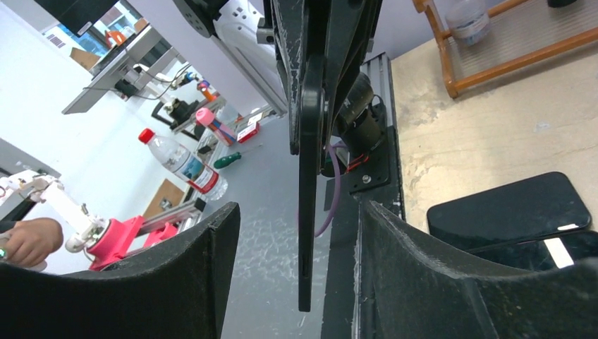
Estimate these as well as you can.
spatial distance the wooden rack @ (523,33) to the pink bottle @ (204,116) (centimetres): 71
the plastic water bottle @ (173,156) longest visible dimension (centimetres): 23
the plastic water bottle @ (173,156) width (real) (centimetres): 6
